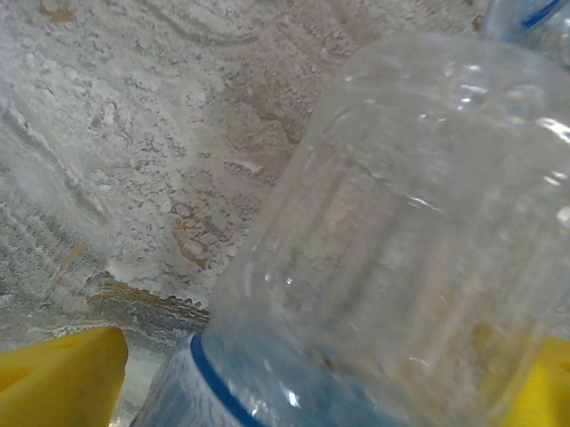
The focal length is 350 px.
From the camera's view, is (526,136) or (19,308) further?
(526,136)

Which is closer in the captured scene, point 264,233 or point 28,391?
point 28,391

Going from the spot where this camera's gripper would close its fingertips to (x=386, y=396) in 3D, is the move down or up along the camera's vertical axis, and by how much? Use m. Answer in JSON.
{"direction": "down", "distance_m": 0.024}

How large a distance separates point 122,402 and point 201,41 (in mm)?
108

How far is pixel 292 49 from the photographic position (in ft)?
0.350

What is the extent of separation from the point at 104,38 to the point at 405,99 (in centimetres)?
9.2

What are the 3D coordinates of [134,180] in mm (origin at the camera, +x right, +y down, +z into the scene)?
(-45, -10, 100)

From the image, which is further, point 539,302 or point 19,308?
point 539,302

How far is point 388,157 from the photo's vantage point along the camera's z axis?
0.110m

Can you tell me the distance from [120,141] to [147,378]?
0.227ft

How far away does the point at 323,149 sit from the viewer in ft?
0.356

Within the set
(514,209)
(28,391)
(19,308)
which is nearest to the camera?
(28,391)

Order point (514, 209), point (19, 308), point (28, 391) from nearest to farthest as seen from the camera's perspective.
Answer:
point (28, 391) → point (19, 308) → point (514, 209)

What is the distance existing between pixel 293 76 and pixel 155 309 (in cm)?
8.1

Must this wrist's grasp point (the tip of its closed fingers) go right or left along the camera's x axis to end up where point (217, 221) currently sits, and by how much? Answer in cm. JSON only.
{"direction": "left", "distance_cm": 2.3}

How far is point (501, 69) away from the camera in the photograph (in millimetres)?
118

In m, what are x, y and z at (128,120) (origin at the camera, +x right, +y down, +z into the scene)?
(-0.046, -0.027, 0.099)

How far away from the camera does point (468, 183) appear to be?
0.114m

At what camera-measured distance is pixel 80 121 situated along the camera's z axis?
9.7cm

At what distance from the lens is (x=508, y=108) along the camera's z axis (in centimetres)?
11.7

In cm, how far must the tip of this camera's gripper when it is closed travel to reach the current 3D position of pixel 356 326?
2.7

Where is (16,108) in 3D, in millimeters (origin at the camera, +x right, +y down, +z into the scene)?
(-75, -29, 95)

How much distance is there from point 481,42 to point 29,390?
15.3cm

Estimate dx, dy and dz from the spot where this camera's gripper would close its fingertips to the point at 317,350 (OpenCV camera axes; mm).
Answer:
(7, 8, 16)

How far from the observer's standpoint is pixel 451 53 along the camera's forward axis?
115mm

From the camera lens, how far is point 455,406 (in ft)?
0.380
